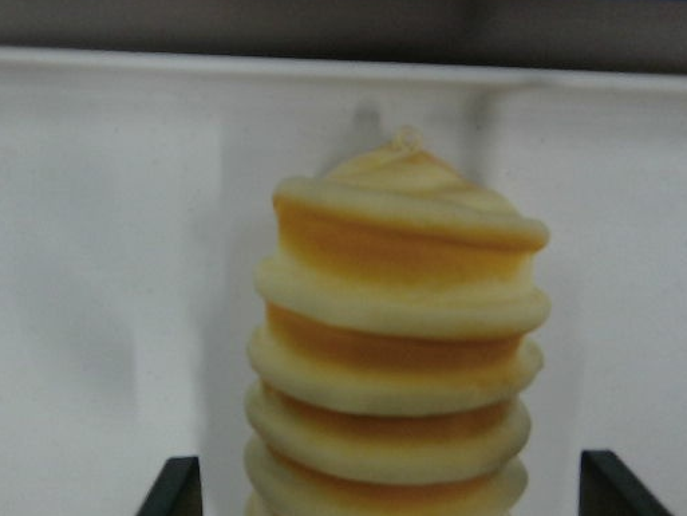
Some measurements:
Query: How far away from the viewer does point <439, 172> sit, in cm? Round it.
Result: I'd say 13 cm.
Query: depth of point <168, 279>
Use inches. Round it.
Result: 6 in or so.
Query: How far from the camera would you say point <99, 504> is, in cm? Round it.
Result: The camera is 19 cm from point <99, 504>.
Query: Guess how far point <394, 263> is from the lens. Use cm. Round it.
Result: Point <394, 263> sits about 12 cm away.
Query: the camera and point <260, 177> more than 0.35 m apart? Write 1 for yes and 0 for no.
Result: 0
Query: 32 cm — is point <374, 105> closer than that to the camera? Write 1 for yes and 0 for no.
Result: 1
